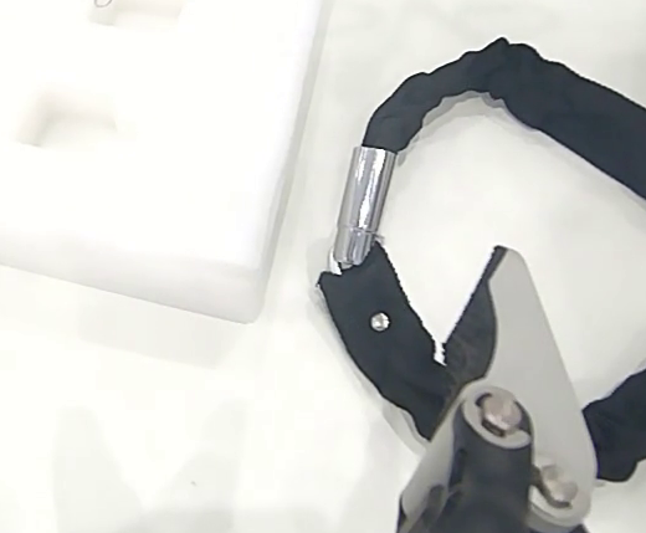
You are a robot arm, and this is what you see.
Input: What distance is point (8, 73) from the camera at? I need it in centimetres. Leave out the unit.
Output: 26.7
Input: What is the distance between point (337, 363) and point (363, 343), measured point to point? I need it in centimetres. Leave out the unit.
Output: 1.6
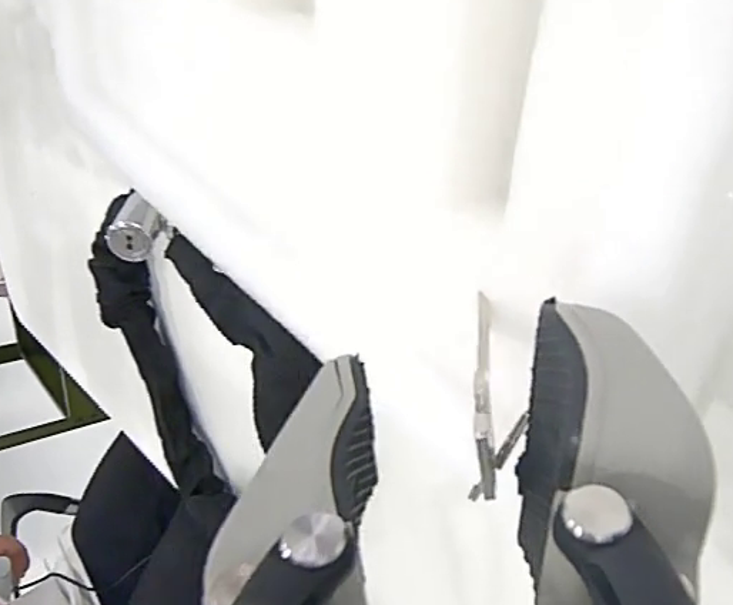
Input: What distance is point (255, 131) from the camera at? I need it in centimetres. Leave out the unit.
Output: 22.4
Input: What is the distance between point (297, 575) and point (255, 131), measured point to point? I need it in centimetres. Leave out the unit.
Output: 16.7
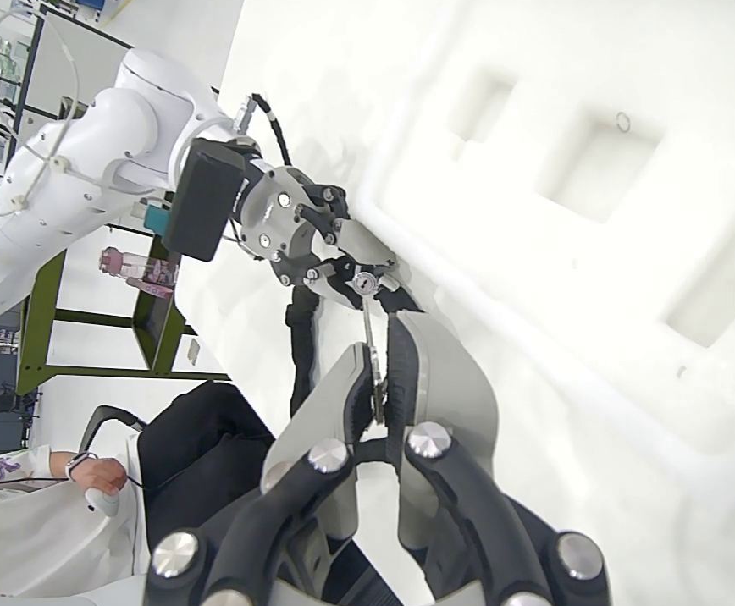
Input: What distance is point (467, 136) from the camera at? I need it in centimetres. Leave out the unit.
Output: 27.6
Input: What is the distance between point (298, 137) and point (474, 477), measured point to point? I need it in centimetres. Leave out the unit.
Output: 49.7
